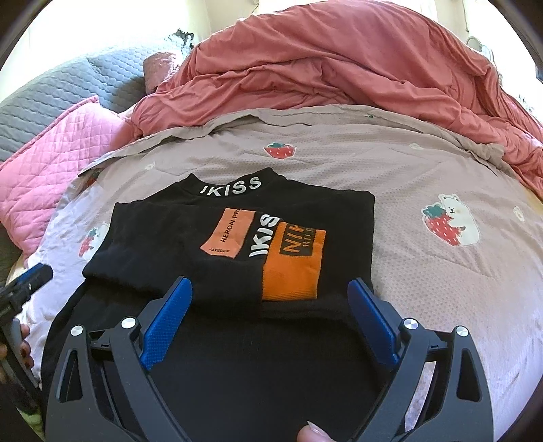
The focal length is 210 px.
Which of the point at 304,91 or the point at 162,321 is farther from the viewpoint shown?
the point at 304,91

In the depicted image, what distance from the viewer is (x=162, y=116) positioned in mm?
502

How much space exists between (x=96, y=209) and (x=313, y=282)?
47.3 centimetres

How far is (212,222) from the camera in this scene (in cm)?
24.5

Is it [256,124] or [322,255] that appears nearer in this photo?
[322,255]

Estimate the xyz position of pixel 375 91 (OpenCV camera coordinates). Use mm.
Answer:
(243, -303, 364)

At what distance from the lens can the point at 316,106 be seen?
0.424 meters

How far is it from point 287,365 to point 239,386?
0.041 meters

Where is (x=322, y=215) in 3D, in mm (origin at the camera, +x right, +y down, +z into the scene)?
(60, -9, 229)

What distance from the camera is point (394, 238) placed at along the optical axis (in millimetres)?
205

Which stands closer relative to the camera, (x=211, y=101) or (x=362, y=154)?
(x=362, y=154)

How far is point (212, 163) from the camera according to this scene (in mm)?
364

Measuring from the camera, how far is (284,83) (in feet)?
1.462

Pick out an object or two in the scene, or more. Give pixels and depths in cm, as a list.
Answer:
- orange cuff (294, 265): 18.7 cm
- rumpled salmon duvet (339, 68): 38.2 cm
- mauve strawberry-and-bear bedsheet (424, 163): 28.2 cm

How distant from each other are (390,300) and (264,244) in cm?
13.5

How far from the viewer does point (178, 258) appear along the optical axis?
0.205m

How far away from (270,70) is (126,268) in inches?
20.53

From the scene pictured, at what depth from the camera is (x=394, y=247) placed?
7.79 inches
